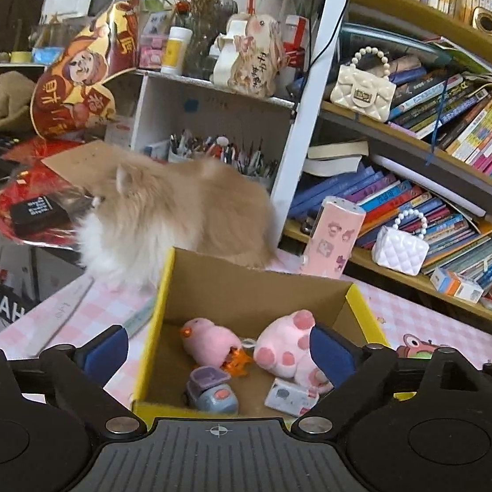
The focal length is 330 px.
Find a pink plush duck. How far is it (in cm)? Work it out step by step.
Location: (205, 340)
Opposite edges: (180, 331), (247, 362)
Size in pixels = sqrt((247 - 180)**2 + (362 - 331)**2) = 74 px
True size ~ 8.5 cm
Distance = focal length * true size / size in pixels = 330 * 8.5 / 74 = 37.9 cm
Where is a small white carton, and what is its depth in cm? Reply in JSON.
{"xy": [289, 395], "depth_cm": 33.0}
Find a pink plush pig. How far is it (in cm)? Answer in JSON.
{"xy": [285, 346], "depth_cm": 35.5}
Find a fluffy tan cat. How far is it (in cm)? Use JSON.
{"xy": [174, 218], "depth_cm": 45.5}
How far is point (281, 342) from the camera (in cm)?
35.9
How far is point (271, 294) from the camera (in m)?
0.402
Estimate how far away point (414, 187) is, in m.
0.652
